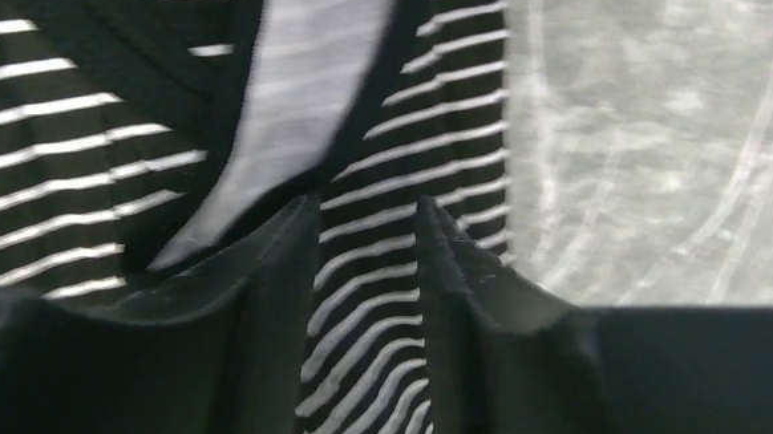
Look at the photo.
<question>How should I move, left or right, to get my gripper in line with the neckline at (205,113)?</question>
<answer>left</answer>
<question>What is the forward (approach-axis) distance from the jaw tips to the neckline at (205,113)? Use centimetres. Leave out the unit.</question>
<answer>1.1</answer>
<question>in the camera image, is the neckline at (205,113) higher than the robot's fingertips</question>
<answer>yes</answer>
